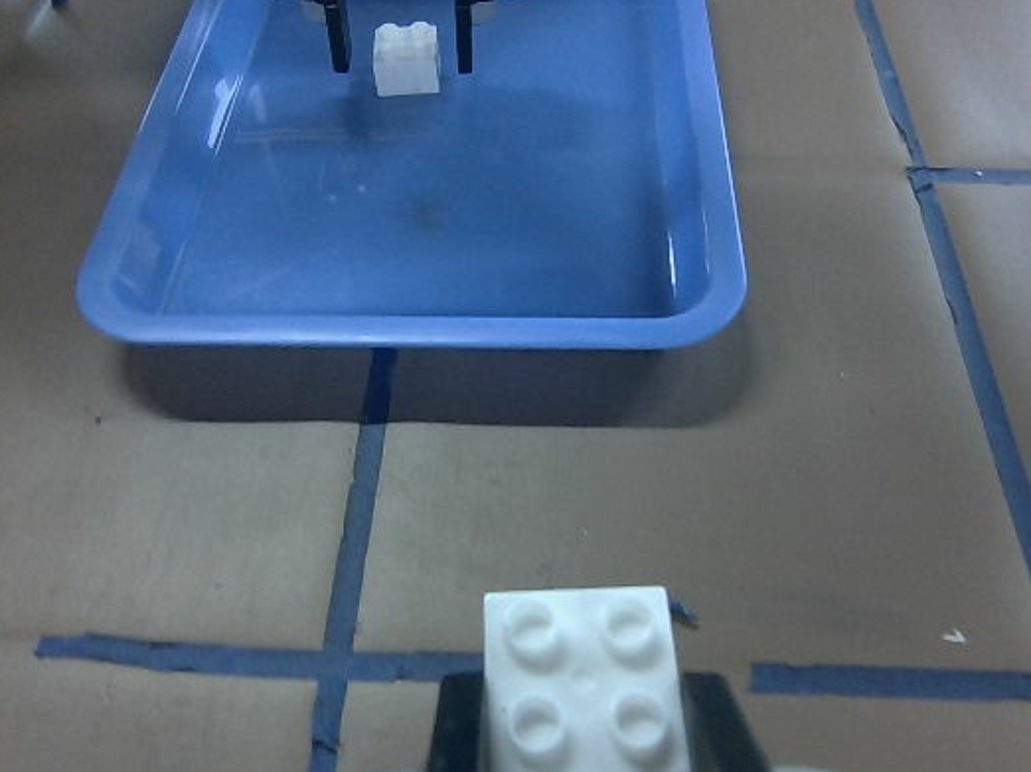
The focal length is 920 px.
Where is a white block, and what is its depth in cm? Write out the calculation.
Pixel: (583, 705)
Edge pixels: (486, 702), (677, 695)
Apparent size = √((677 − 486)² + (702 − 695)²) = 191 px
Real size ≈ 3.1 cm
Depth = focal length × real size ÷ apparent size = 920 × 3.1 ÷ 191 = 14.9 cm
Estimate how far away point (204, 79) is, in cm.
44.9
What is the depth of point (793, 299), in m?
0.39
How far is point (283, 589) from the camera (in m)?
0.31
